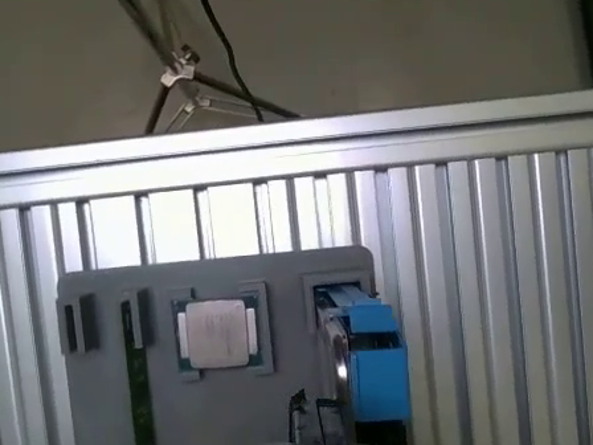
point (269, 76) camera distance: 1.10 m
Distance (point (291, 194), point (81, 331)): 0.16 m
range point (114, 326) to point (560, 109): 0.32 m
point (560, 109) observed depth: 0.35 m
